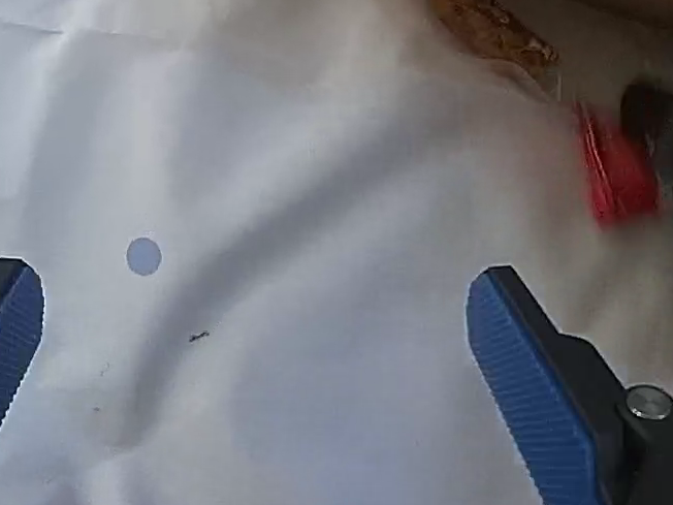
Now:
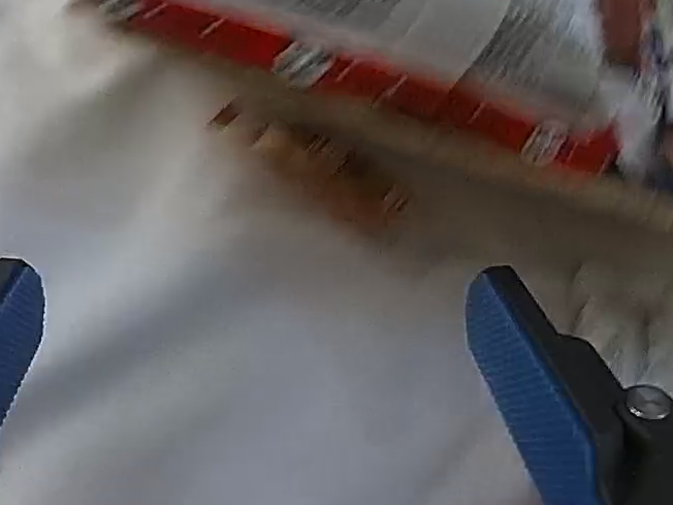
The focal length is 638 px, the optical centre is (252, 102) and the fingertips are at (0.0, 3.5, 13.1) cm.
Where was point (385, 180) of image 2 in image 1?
[536, 37]
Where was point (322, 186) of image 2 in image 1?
[484, 42]
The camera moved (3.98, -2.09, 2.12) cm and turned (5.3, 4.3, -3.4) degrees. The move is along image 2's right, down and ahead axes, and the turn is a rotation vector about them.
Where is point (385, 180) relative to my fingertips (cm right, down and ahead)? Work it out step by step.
Same point in image 1: (536, 37)
Lens distortion: too large to triangulate
Depth by eye ≈ 17.7 cm
Right of the camera = (x − centre x) × depth ÷ focal length = (385 − 252) × 17.7 ÷ 638 = 3.7 cm
Down from the camera = (y − centre y) × depth ÷ focal length = (180 − 102) × 17.7 ÷ 638 = 2.2 cm
From the fingertips = (right, down, depth) − fingertips = (3.7, 2.2, 17.7) − (0.0, 3.5, 13.1) = (3.7, -1.3, 4.6) cm
Would closing now pinch that exact spot? no
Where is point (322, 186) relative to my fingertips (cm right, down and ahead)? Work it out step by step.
Same point in image 1: (484, 42)
Lens distortion: too large to triangulate
Depth by eye ≈ 17.8 cm
Right of the camera = (x − centre x) × depth ÷ focal length = (322 − 252) × 17.8 ÷ 638 = 2.0 cm
Down from the camera = (y − centre y) × depth ÷ focal length = (186 − 102) × 17.8 ÷ 638 = 2.3 cm
From the fingertips = (right, down, depth) − fingertips = (2.0, 2.3, 17.8) − (0.0, 3.5, 13.1) = (2.0, -1.2, 4.7) cm
Would closing now pinch that exact spot? no
